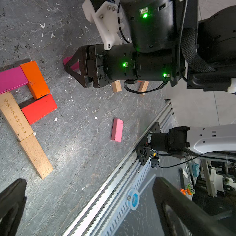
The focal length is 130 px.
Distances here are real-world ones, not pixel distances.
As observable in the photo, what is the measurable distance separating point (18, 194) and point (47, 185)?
0.187 m

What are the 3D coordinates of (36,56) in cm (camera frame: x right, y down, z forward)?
(-15.7, -11.1, 22.5)

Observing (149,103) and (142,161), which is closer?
(142,161)

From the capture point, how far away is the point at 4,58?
0.596ft

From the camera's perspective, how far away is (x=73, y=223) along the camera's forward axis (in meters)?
0.273

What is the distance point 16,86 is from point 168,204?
23.6cm

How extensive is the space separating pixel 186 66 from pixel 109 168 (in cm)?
28.8

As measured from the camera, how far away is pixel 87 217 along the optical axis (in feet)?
0.992

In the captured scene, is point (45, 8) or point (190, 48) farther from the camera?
point (45, 8)

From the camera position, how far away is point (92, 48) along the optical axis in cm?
20.4

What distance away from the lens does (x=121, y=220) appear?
0.396 m

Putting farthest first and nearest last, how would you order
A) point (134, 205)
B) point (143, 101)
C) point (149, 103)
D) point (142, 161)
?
point (149, 103) > point (143, 101) > point (142, 161) > point (134, 205)

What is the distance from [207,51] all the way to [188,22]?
4.2cm

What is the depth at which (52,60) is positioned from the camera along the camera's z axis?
0.252 m

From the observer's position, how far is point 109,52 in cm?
22.6

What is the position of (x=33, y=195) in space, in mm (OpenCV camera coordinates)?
(-150, 128, 212)

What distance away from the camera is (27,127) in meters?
0.196

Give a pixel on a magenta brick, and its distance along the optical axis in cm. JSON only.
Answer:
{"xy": [3, 81], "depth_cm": 17.0}
